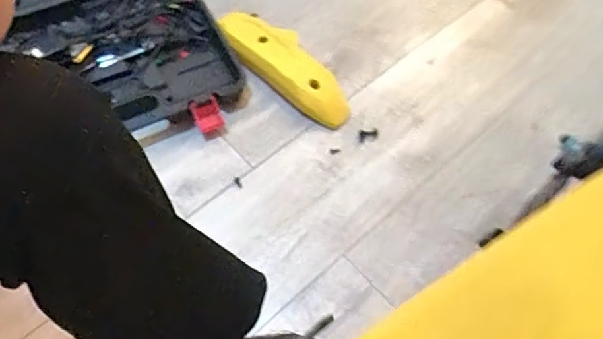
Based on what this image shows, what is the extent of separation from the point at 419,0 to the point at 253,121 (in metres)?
0.455

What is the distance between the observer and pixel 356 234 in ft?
2.467

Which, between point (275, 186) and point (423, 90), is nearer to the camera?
point (275, 186)

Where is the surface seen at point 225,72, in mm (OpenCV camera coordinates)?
(-132, -169, 867)

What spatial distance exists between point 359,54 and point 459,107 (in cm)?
20.1

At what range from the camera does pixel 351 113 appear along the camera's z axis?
856 millimetres

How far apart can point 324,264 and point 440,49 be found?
1.488ft

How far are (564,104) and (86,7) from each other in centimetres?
87.1

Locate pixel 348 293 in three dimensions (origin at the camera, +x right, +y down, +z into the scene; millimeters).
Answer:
(66, 177, 707)

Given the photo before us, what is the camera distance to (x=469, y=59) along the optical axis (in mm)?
893

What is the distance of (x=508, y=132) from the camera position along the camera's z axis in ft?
2.779

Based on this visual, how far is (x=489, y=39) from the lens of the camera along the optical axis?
2.947ft

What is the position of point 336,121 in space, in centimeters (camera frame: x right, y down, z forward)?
(5.8, -8.1, 83.6)

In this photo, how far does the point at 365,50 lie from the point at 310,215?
34.2cm

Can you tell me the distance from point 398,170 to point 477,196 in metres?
0.128

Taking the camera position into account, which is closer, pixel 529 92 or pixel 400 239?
pixel 400 239

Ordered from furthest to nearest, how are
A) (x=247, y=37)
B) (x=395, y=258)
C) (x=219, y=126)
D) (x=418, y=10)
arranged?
1. (x=418, y=10)
2. (x=247, y=37)
3. (x=219, y=126)
4. (x=395, y=258)

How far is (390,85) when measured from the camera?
889 mm

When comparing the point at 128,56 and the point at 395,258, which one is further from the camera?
the point at 128,56

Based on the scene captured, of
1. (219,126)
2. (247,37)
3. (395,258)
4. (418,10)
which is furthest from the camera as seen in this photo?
(418,10)

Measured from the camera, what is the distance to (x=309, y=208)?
0.766m

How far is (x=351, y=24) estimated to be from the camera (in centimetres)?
102.5

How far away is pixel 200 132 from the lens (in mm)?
814
